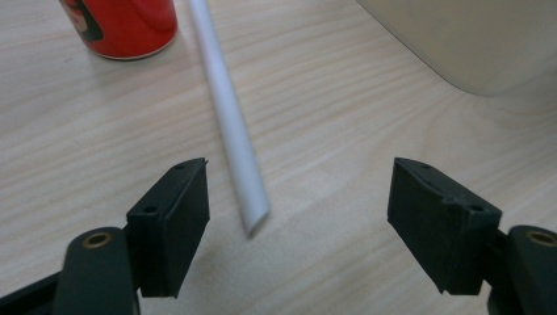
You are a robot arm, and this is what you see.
- Which is nearer in depth, the spot at pixel (275, 120) or the spot at pixel (330, 62)?
- The spot at pixel (275, 120).
- How far away from the viewer does the spot at pixel (76, 150) sit?
- Approx. 13.4 centimeters.
- How far is the spot at pixel (189, 15) from the spot at pixel (76, 150)?
- Approx. 11.8 centimeters.
- What is the Euclidean distance between the spot at pixel (340, 50) and the spot at pixel (285, 54)?
- Approx. 3.8 centimeters.
- Order the spot at pixel (189, 15) and the spot at pixel (472, 168) by distance to the camera: which is closest?
- The spot at pixel (472, 168).
- Please tell me the depth of the spot at pixel (340, 50) as seen from the camera.
- Approx. 18.9 centimeters.
- What is the distance between the camera and the spot at pixel (285, 54)?
- Approx. 18.2 centimeters.
